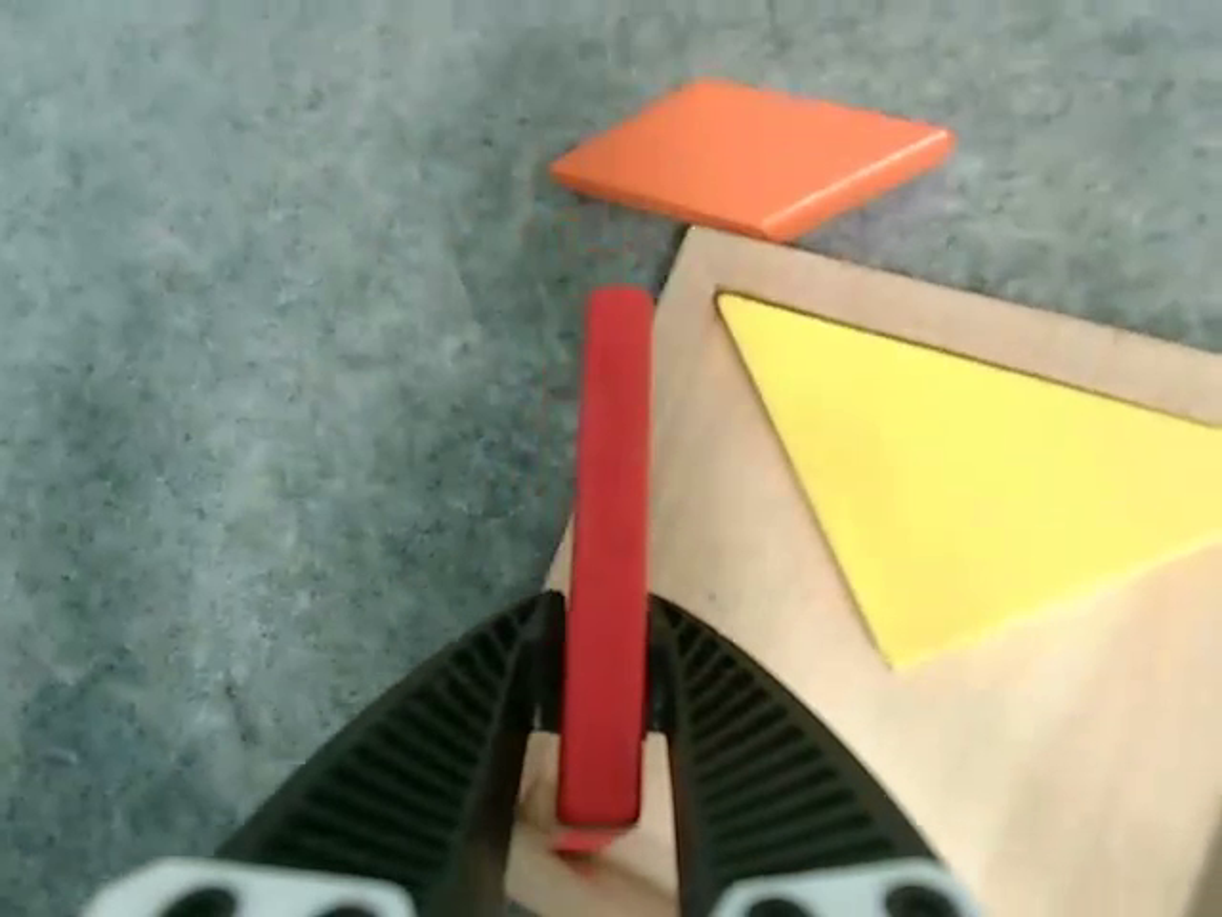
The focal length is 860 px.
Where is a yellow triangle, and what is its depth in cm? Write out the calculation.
Pixel: (955, 480)
Edges: (902, 665), (984, 365)
Span in pixels = √((984 − 902)² + (665 − 365)²) = 311 px
Actual span ≈ 4.8 cm
Depth = focal length × actual span ÷ span in pixels = 860 × 4.8 ÷ 311 = 13.3 cm
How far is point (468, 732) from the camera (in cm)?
9.6
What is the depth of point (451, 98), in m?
0.193
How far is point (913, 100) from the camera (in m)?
0.157
